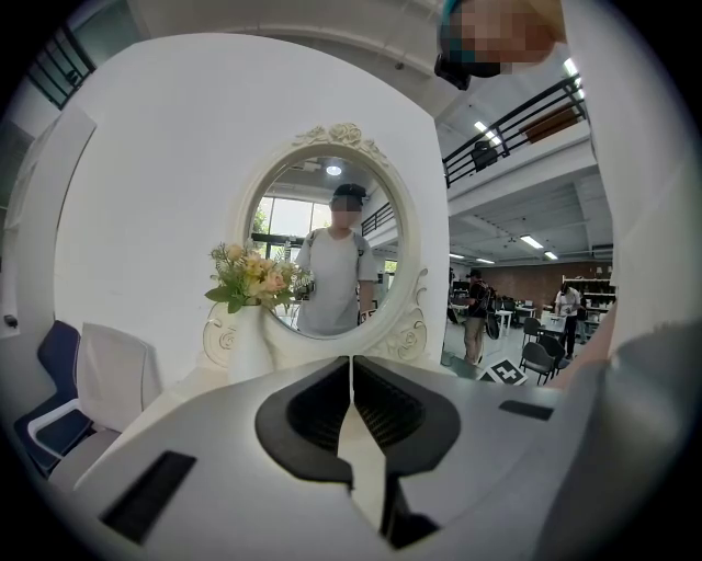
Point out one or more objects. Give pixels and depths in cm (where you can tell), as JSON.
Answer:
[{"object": "flowers", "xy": [255, 277], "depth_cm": 27.1}, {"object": "mirror", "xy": [330, 247]}]

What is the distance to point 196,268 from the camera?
0.32 m

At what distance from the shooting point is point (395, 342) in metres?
0.48

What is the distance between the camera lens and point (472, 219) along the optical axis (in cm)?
280.2

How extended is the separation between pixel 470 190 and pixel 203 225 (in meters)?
3.33

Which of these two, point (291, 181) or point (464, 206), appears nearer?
point (291, 181)

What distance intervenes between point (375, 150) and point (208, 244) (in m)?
0.55

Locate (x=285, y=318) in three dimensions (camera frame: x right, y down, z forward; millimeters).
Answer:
(-172, 105, 417)

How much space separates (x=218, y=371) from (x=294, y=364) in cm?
20.6

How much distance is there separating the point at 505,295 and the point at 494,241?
2.39 m

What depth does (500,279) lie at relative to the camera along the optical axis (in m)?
4.75

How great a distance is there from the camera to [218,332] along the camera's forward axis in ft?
1.10

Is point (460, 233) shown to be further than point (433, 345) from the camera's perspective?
Yes

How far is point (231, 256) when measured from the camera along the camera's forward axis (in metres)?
0.25

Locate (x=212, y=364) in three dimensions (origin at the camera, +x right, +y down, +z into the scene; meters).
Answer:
(-0.358, 0.222, 0.327)

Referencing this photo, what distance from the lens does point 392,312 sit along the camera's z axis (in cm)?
47.3

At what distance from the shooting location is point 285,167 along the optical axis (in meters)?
0.41

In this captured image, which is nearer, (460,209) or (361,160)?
(361,160)
